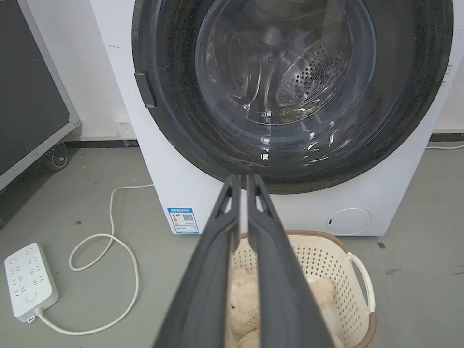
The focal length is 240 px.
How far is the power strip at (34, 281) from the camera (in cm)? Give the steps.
Actual size: about 10.9 cm
Edges: (9, 291), (51, 275)
Size in the image = sqrt((51 - 9)^2 + (291 - 275)^2) = 45 px
Depth = focal length * actual size / size in the image = 240 * 10.9 / 45 = 58.1 cm
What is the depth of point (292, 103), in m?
0.474
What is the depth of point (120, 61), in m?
0.402
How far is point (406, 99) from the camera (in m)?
0.373
